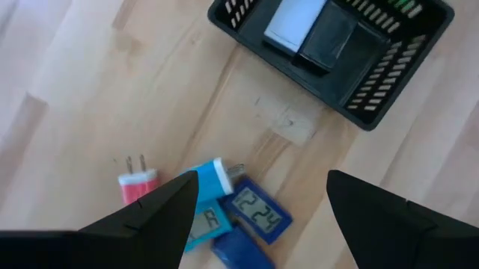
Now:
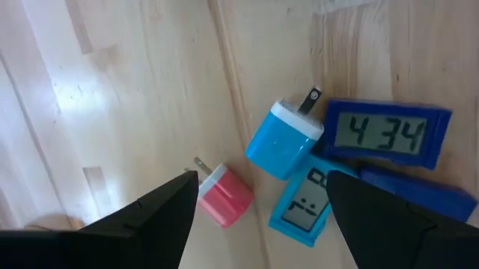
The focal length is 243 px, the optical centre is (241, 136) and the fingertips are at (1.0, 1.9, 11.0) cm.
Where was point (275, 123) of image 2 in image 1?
[211, 170]
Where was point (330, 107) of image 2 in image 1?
[243, 180]
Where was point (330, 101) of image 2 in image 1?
[245, 177]
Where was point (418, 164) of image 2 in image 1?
[264, 239]
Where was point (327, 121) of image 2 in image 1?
[237, 187]
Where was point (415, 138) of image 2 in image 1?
[271, 224]
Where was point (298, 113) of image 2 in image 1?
[226, 174]
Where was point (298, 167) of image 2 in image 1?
[205, 203]
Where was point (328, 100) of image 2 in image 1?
[245, 176]
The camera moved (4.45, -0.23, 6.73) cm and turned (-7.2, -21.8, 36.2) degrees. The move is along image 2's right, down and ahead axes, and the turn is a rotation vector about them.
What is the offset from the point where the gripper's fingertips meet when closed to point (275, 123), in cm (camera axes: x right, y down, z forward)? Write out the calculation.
In image 1: (211, 170)
Lens distortion: small
With the camera's turn undone = (211, 170) rotated by (7.2, 21.8, -36.2) degrees = (316, 124)
Parallax in x = 316 − 275 = 41 px
Pixels from centre = 316 − 241 = 75 px
Depth = (focal length × move right − pixels from centre × move ahead) / parallax = (243 × 4.45 − 75 × 6.73) / 41 = (1081.35 − 504.75) / 41 = 576.6 / 41 = 14.1 cm
Right of the camera = (x − centre x) × depth / focal length = (275 − 241) × 14.1 / 243 = 2.0 cm
Down from the camera = (y − centre y) × depth / focal length = (123 − 136) × 14.1 / 243 = -0.8 cm
Offset = (right, down, depth) − fingertips = (2.0, -0.8, 14.1) − (1.0, 1.9, 11.0) = (1.0, -2.7, 3.1) cm
Would the fingertips close on that exact spot? no
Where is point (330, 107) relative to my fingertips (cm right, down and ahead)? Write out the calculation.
In image 1: (243, 180)
Lens distortion: small
With the camera's turn undone = (243, 180) rotated by (7.2, 21.8, -36.2) degrees = (353, 113)
Parallax in x = 353 − 330 = 23 px
Pixels from centre = 353 − 241 = 112 px
Depth = (focal length × move right − pixels from centre × move ahead) / parallax = (243 × 4.45 − 112 × 6.73) / 23 = (1081.35 − 753.76) / 23 = 327.59 / 23 = 14.2 cm
Right of the camera = (x − centre x) × depth / focal length = (330 − 241) × 14.2 / 243 = 5.2 cm
Down from the camera = (y − centre y) × depth / focal length = (107 − 136) × 14.2 / 243 = -1.7 cm
Offset = (right, down, depth) − fingertips = (5.2, -1.7, 14.2) − (1.0, 1.9, 11.0) = (4.2, -3.6, 3.2) cm
Would the fingertips close on that exact spot? no
